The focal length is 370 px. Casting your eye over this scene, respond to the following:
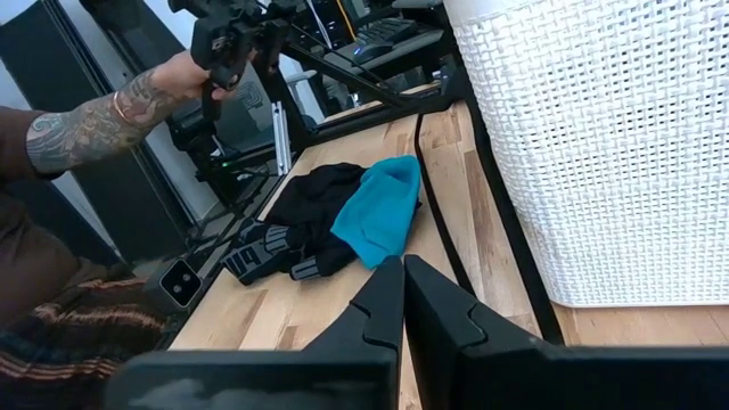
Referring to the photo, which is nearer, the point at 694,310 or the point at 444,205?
the point at 694,310

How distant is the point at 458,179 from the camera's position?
1.462 ft

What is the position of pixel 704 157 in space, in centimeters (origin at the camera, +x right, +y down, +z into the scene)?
(14.6, -2.1, 16.0)

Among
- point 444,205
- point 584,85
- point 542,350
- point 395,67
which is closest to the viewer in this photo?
point 542,350

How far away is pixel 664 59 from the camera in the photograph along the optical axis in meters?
0.142

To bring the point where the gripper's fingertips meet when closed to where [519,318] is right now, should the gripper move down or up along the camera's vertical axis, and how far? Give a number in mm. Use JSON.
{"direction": "down", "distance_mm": 60}

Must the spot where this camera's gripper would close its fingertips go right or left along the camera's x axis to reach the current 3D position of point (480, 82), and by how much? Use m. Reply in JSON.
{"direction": "right", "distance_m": 0.040}

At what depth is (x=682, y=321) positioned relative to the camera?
0.700 feet

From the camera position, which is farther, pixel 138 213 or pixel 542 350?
pixel 138 213

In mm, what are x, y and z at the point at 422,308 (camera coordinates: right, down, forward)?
(11, 22, 78)

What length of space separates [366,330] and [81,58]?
9.041 feet

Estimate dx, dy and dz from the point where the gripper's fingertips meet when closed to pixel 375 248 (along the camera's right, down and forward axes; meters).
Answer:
(-0.005, 0.024, 0.257)

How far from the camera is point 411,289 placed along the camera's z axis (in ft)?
0.277

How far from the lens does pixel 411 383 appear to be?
0.250m

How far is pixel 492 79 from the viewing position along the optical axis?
163 millimetres

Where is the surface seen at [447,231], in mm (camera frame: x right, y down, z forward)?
(77, 26, 370)

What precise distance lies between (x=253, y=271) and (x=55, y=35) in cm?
253.4

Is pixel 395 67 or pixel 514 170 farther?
pixel 395 67

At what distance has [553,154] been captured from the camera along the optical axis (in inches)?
6.97

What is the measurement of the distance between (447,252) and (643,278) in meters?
0.159

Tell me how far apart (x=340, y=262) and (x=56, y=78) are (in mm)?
2641

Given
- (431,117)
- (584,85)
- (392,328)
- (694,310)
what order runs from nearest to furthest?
(392,328)
(584,85)
(694,310)
(431,117)

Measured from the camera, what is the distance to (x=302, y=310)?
13.88 inches

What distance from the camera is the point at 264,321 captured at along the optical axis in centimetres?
35.9

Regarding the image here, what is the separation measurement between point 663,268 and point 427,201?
9.90 inches

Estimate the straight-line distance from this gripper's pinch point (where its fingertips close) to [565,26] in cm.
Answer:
11.4

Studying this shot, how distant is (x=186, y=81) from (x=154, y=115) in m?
0.079
